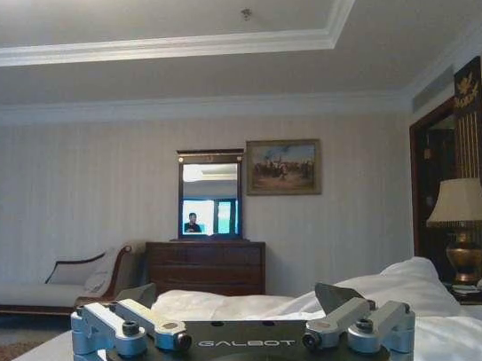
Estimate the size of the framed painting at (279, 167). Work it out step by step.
True size ~ 77.7 cm
Opposite edges: (248, 167), (320, 167)
Apparent size = 320 - 248 = 72 px
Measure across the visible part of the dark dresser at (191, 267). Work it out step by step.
True size ~ 111.4 cm
Opposite edges: (147, 267), (264, 267)
Apparent size = 264 - 147 = 117 px
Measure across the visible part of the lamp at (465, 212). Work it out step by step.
True size ~ 57.6 cm
Opposite edges: (449, 260), (478, 179)
Apparent size = sqrt((478 - 449)**2 + (260 - 179)**2) = 86 px
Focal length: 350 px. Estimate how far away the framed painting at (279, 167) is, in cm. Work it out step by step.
Depth = focal length * true size / apparent size = 350 * 77.7 / 72 = 377.7 cm
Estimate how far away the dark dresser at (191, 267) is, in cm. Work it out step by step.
Depth = focal length * true size / apparent size = 350 * 111.4 / 117 = 333.2 cm
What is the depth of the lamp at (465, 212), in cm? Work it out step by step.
Depth = focal length * true size / apparent size = 350 * 57.6 / 86 = 234.4 cm
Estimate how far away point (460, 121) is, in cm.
271.9
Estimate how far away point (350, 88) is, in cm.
361.7
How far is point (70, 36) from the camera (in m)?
2.883
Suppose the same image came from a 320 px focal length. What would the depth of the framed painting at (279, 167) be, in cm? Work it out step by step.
Depth = focal length * true size / apparent size = 320 * 77.7 / 72 = 345.3 cm
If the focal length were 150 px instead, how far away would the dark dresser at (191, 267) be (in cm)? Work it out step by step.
Depth = focal length * true size / apparent size = 150 * 111.4 / 117 = 142.8 cm
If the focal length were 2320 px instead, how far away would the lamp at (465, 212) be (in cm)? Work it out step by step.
Depth = focal length * true size / apparent size = 2320 * 57.6 / 86 = 1553.9 cm
